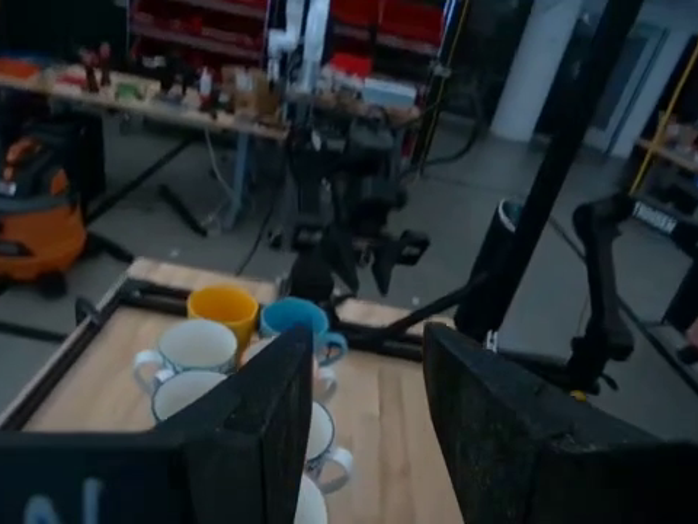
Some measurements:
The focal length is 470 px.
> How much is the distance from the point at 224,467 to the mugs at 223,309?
0.60 m
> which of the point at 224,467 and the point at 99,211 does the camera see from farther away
The point at 99,211
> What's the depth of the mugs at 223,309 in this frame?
0.62 m
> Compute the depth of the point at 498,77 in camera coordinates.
5.33 m
